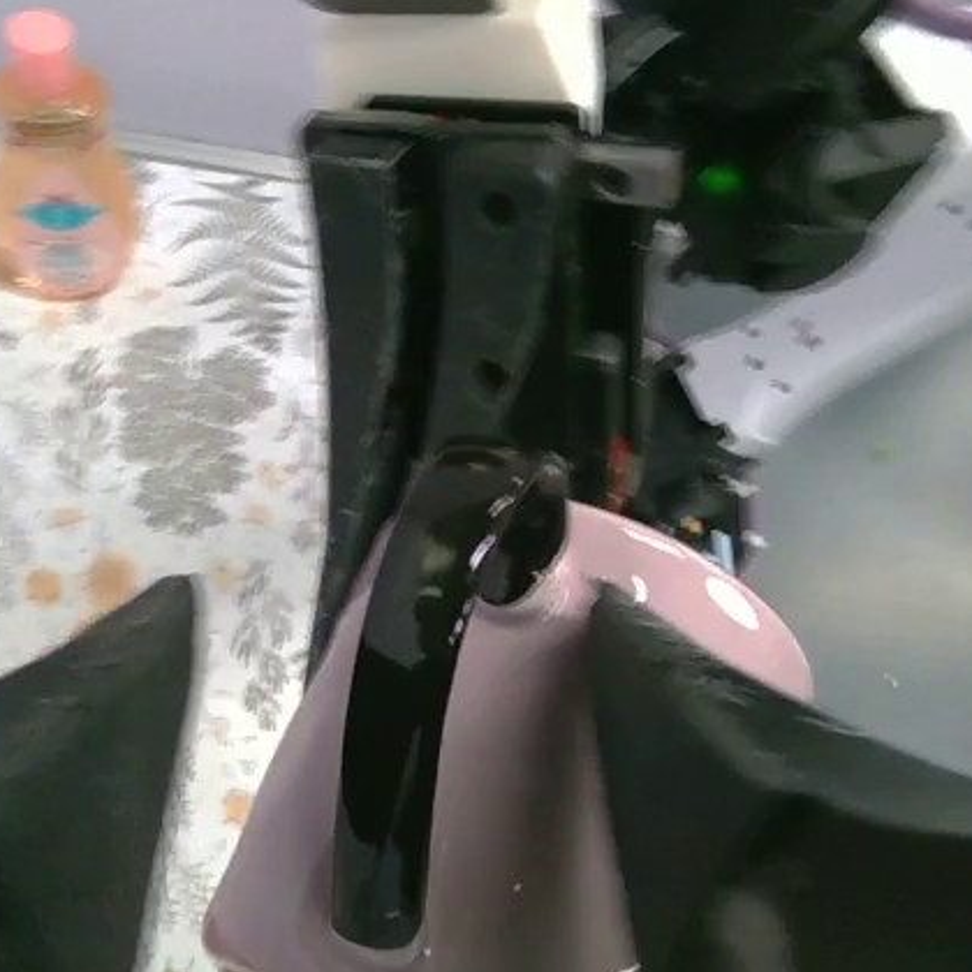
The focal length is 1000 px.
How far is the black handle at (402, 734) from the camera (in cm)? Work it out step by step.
Real size ≈ 6.8 cm
Edge pixels: (333, 920), (509, 449)
Size in pixels = √((509 − 333)² + (920 − 449)²) = 503 px
Depth = focal length × real size / size in pixels = 1000 × 6.8 / 503 = 13.5 cm
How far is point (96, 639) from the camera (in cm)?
11.4
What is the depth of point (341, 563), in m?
0.21
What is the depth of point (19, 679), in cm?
10.1
